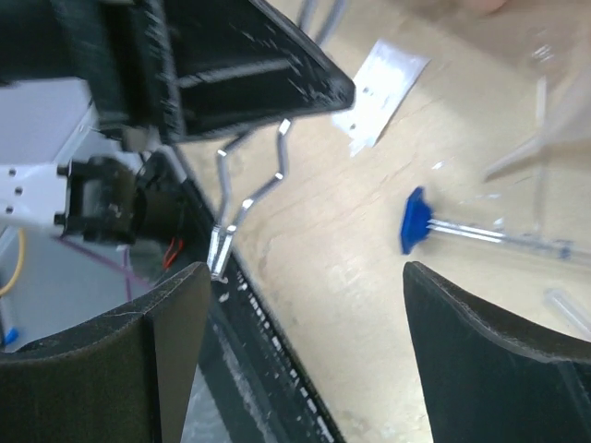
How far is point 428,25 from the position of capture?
1.226ft

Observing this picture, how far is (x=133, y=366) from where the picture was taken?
85 mm

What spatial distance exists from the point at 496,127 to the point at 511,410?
31.3 cm

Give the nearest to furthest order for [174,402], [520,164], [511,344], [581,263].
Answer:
1. [511,344]
2. [174,402]
3. [581,263]
4. [520,164]

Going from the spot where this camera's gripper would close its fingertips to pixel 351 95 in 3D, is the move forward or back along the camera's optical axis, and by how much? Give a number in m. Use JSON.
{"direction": "forward", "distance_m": 0.031}

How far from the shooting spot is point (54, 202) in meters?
0.38

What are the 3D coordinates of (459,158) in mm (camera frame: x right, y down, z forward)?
(142, -55, 343)

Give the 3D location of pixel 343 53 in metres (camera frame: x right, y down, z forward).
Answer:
(0.051, -0.176, 0.421)

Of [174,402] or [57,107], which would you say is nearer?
[174,402]

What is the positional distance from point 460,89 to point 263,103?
0.816 ft

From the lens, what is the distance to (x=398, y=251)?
1.188ft

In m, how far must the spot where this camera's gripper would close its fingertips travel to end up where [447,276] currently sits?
0.23

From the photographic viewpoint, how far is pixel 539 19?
1.052 ft

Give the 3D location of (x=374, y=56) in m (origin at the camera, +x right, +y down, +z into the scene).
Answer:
(0.079, -0.164, 0.399)

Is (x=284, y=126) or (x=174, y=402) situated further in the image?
(x=284, y=126)

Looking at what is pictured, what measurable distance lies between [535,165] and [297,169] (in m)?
0.23

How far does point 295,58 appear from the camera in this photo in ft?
0.54

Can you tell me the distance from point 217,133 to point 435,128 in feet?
0.83

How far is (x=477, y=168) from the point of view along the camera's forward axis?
1.095 feet

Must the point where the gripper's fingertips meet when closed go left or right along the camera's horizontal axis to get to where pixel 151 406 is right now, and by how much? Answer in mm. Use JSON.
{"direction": "left", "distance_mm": 38}

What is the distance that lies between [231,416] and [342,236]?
232 mm

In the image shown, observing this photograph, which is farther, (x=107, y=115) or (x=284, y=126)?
(x=284, y=126)

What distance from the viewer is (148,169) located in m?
0.56

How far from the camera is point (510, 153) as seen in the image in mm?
321

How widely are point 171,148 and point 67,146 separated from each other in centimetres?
26.6

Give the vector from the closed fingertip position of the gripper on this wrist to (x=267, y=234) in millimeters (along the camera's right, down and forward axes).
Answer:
(-35, -3, 298)

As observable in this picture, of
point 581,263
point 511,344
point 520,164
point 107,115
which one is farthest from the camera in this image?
point 520,164
